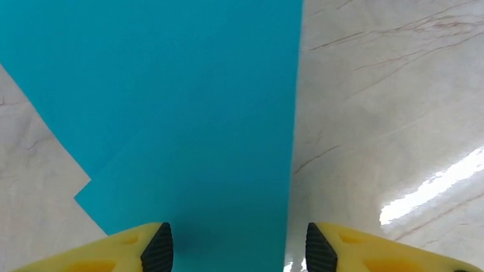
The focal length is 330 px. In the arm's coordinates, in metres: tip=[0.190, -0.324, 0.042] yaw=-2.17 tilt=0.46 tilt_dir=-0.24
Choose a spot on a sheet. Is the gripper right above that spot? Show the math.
Sheet: at (182, 66)
Spot straight below the gripper: (249, 213)
Error right in the picture ≈ -0.023 m
Error up in the picture ≈ 0.052 m
Picture right, in the arm's axes = (cos(yaw), sin(yaw)) = (cos(-2.17), sin(-2.17)) = (-0.564, -0.826)
Picture up, in the arm's axes = (-sin(yaw), cos(yaw)) = (0.826, -0.564)
Move = error right × picture right + error up × picture up = -0.023 × (-0.564, -0.826) + 0.052 × (0.826, -0.564) = (0.056, -0.010) m
Goal = tip + move = (0.190, -0.324) + (0.056, -0.010) = (0.246, -0.334) m
Distance to move = √(0.056² + (-0.010)²) = 0.057 m
Lined up (within 0.02 m)? 0.057 ≥ 0.02, so no
